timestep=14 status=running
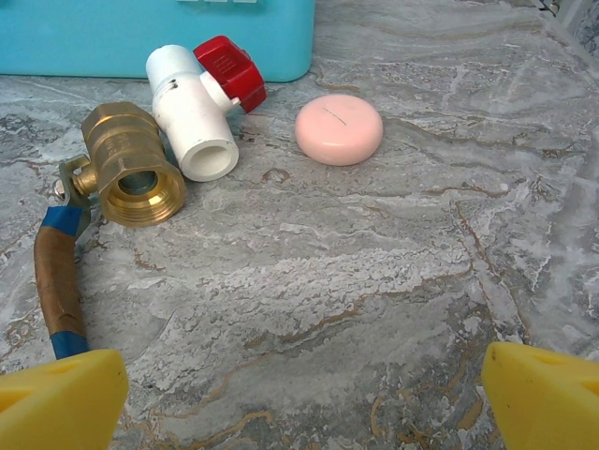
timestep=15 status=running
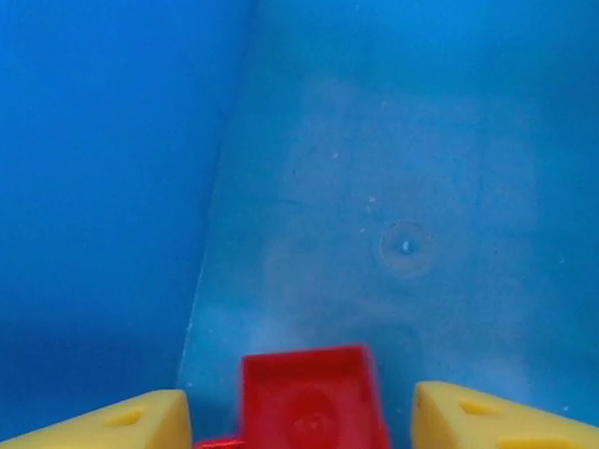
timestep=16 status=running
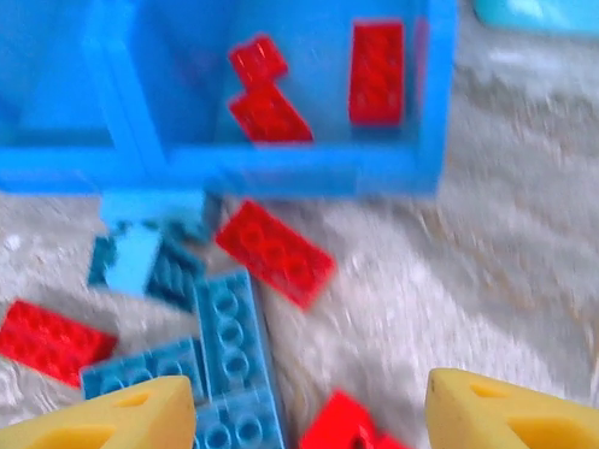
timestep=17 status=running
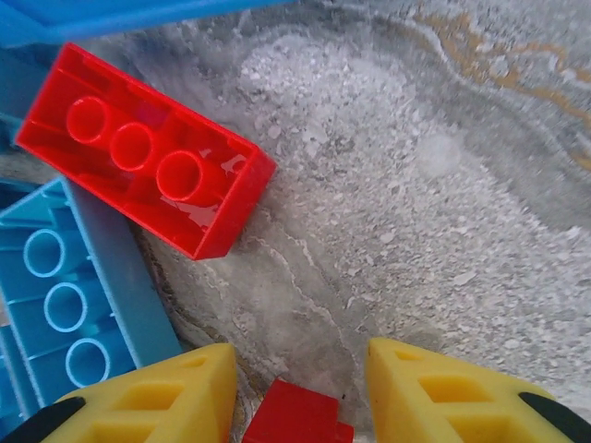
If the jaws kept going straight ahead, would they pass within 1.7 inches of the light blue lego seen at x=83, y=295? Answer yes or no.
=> no
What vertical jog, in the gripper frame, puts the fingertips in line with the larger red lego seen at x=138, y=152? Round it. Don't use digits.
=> up two inches
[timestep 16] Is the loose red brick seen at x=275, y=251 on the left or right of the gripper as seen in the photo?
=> left
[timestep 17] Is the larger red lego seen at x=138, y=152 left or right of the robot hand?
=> left
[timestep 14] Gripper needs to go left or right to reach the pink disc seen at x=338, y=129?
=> right
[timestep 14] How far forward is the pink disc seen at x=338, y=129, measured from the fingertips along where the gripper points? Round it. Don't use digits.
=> five inches
